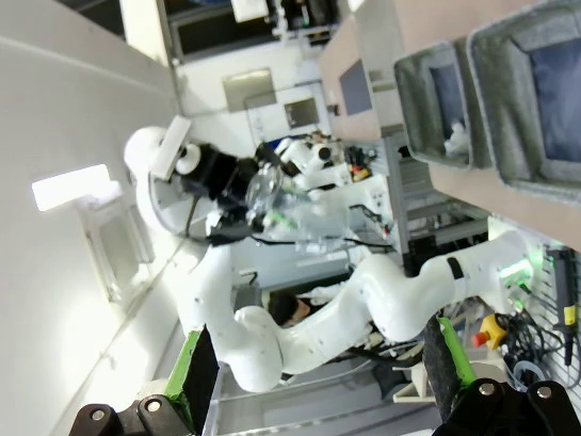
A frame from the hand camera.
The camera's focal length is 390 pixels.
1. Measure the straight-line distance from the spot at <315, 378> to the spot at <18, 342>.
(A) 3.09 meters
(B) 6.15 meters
(A) 3.09 meters
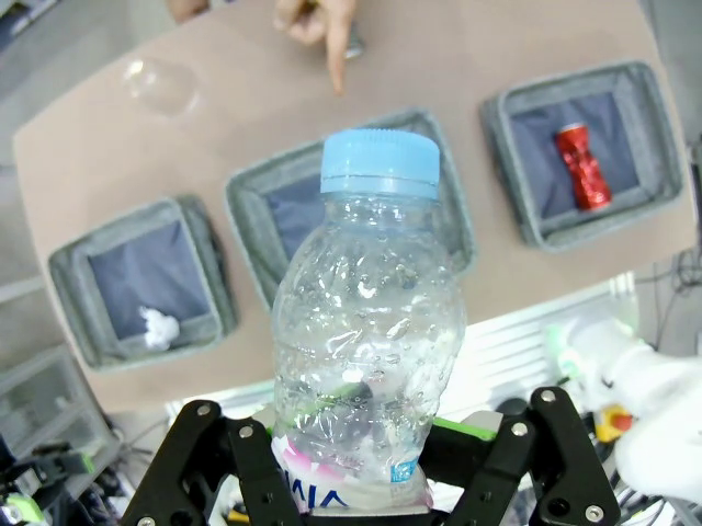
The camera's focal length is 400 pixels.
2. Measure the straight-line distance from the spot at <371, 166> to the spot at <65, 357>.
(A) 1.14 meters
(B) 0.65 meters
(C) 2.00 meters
(C) 2.00 meters
